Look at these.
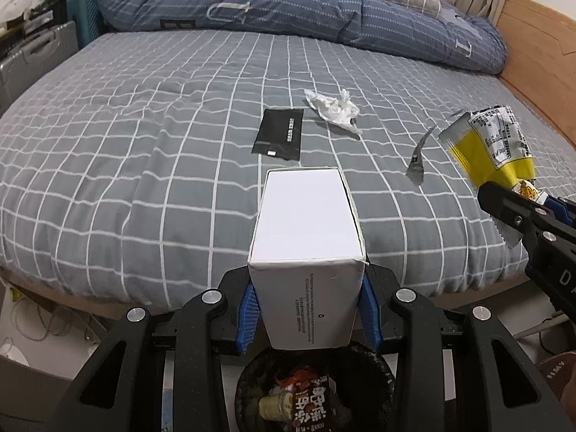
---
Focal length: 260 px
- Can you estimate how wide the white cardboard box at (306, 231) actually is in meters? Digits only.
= 0.040
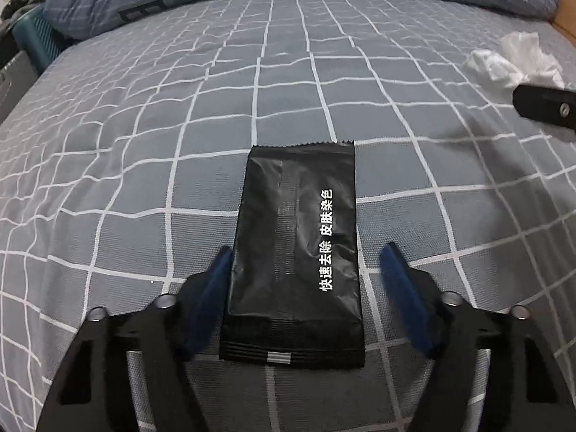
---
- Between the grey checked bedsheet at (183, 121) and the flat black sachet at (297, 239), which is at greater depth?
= grey checked bedsheet
